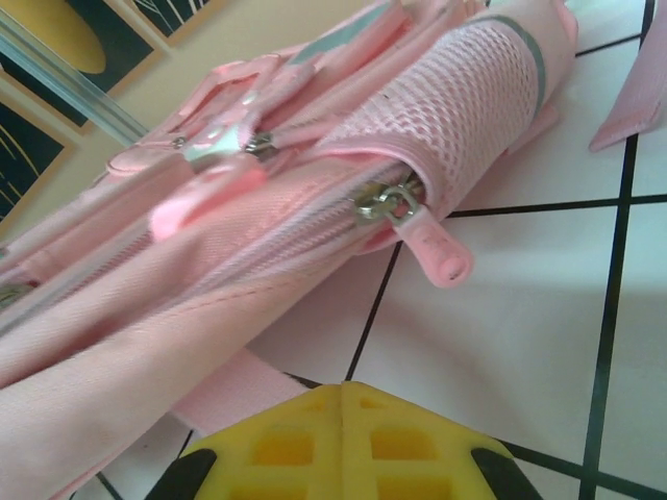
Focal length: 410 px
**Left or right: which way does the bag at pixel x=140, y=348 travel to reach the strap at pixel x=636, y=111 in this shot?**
Right.

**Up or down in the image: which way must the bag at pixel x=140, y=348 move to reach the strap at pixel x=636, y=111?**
Up.

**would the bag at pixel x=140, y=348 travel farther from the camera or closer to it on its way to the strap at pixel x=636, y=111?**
Farther.

